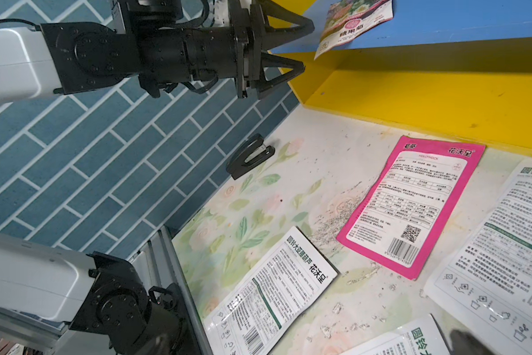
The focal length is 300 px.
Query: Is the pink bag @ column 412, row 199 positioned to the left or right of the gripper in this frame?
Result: right
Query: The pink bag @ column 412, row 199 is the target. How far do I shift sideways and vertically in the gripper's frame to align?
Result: right: 0.129 m; down: 0.096 m
